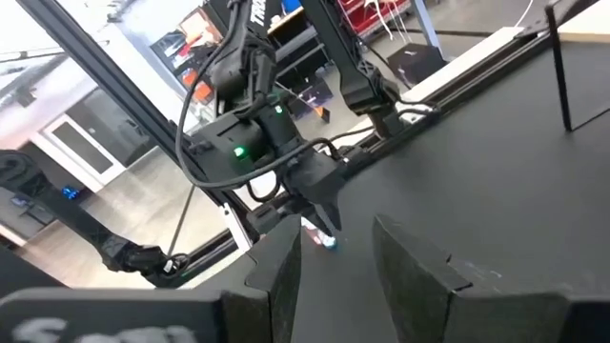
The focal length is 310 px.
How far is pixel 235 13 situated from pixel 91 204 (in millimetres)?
5939

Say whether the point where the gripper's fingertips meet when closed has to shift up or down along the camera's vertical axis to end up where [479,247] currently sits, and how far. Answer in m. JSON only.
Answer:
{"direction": "down", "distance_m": 0.069}

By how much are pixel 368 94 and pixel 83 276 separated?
395.2cm

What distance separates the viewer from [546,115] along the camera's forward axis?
455mm

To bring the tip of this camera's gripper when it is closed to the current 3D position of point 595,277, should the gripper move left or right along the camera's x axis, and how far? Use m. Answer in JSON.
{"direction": "right", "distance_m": 0.255}

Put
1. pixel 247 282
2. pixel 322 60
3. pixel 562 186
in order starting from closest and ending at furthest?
pixel 247 282 → pixel 562 186 → pixel 322 60

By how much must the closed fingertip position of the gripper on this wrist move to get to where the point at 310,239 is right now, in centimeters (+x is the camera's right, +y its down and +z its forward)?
(-0.3, 10.0, 44.0)

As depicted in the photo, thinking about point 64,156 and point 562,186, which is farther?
point 64,156

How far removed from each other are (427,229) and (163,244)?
10.120 ft

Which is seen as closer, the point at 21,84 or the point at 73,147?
the point at 21,84

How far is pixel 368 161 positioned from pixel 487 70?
29.6 centimetres

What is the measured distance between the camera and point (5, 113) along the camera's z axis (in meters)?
4.20

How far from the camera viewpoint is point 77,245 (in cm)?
410.8

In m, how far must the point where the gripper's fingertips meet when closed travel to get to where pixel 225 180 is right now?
0.25

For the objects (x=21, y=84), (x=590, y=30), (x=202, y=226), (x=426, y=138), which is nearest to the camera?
(x=590, y=30)

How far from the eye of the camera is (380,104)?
590 millimetres

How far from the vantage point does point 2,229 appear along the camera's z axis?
4.37 meters

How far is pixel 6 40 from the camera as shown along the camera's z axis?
11.547ft

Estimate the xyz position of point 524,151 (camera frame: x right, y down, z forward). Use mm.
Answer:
(308, -31, 430)

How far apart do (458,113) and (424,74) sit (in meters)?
2.26

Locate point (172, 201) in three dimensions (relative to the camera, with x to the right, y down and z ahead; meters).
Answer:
(-1.649, 0.351, 3.797)

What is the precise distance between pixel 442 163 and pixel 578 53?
0.30 m

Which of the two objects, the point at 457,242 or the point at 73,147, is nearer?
the point at 457,242

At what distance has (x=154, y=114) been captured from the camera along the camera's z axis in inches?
20.59

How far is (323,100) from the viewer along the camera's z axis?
11.769 ft

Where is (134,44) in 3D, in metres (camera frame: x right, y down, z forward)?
(-2.454, -1.846, 4.370)

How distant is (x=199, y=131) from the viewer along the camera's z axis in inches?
13.33
